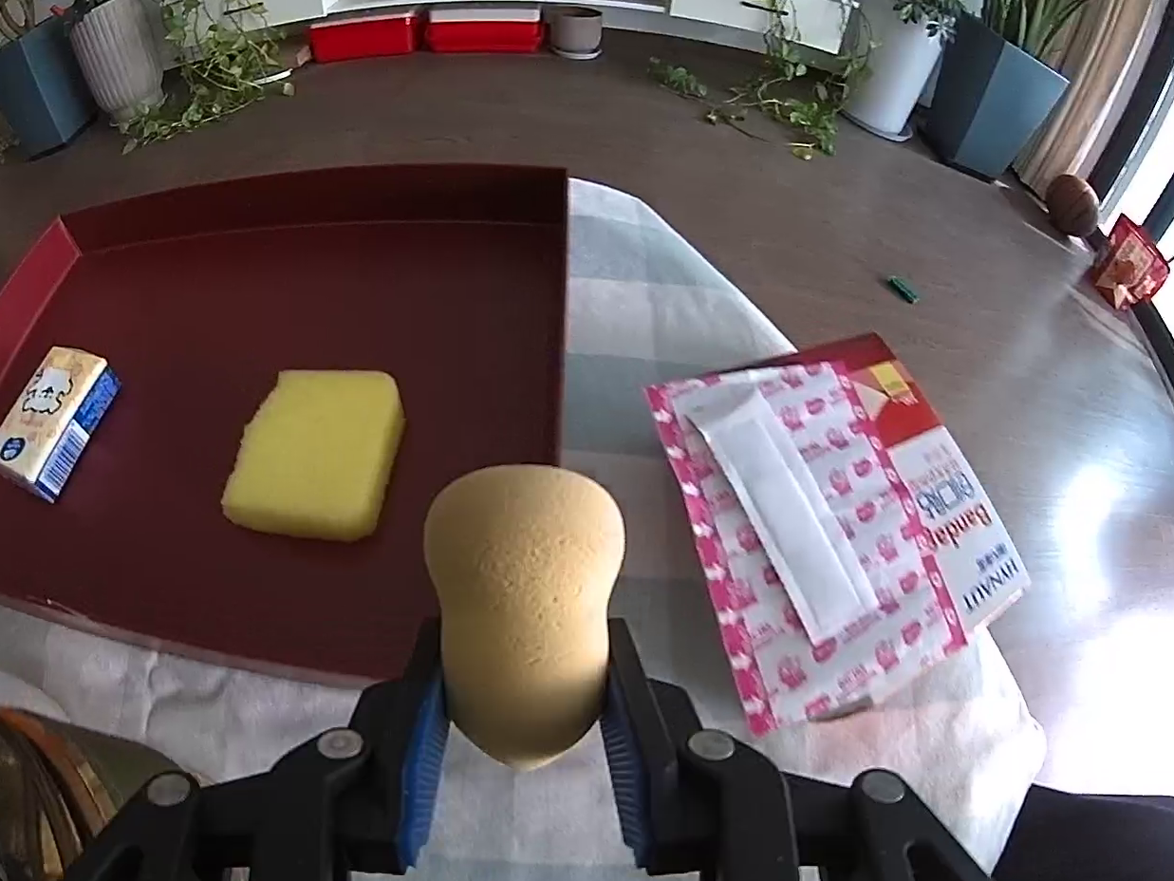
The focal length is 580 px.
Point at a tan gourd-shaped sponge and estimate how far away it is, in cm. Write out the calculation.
Location: (522, 544)
Edge pixels: (441, 617), (605, 617)
Span in the image = 605 − 441 = 164 px
Physical span ≈ 3.0 cm
Depth = focal length × physical span / span in the image = 580 × 3.0 / 164 = 10.6 cm
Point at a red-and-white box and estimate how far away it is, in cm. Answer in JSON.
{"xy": [459, 29], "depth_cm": 134.6}
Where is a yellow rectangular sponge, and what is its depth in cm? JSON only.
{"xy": [322, 441], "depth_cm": 20.8}
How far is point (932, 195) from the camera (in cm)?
118.7
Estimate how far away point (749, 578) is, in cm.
16.6
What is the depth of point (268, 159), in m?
1.151
